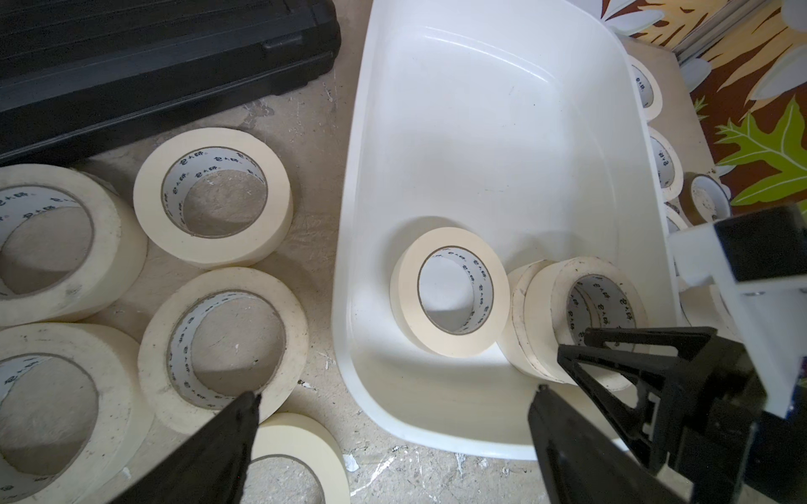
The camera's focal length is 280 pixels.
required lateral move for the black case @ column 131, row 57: left
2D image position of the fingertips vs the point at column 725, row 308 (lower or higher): lower
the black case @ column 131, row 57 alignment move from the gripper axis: 0.201 meters left; 0.112 meters up
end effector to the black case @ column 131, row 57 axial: 0.186 meters
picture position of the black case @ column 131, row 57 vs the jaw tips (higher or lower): higher
